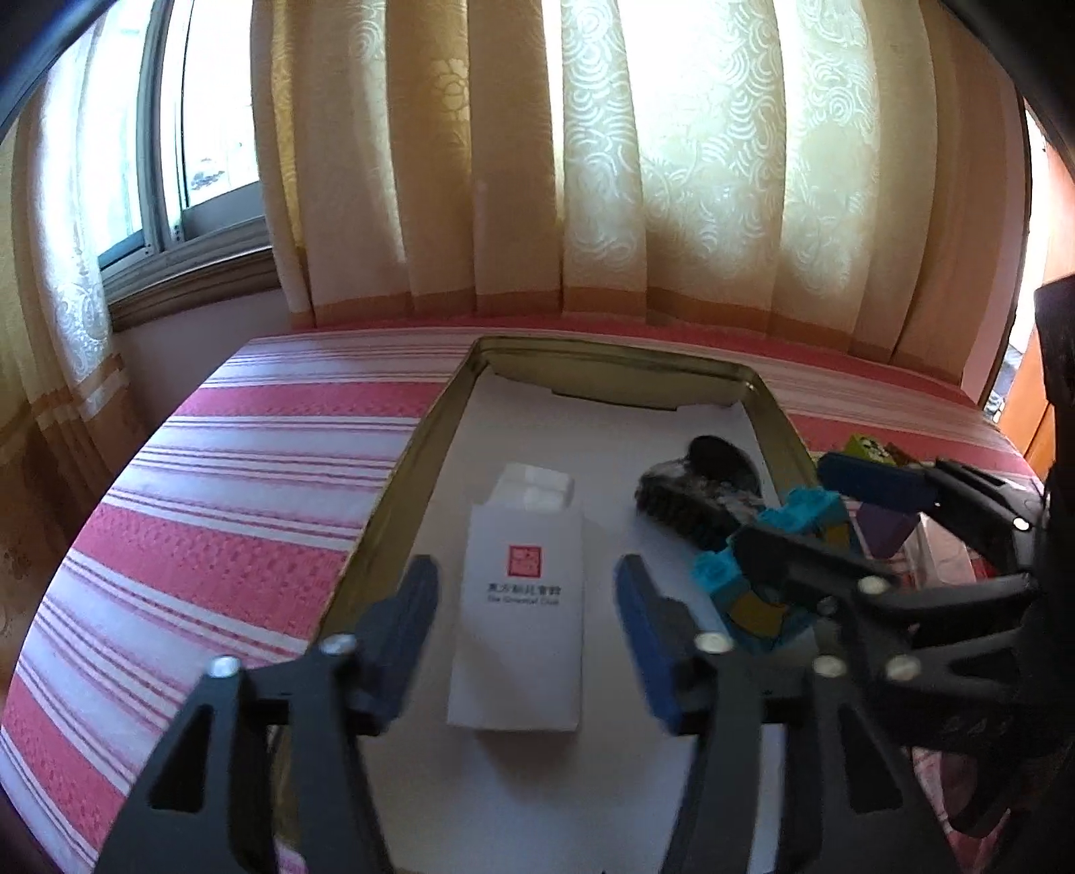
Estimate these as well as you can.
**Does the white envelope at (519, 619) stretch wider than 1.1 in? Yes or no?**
yes

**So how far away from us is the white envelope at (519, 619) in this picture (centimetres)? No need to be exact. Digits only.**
12

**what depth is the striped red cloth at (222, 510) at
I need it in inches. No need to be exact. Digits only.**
8

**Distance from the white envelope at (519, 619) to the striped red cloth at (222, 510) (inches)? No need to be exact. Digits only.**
8

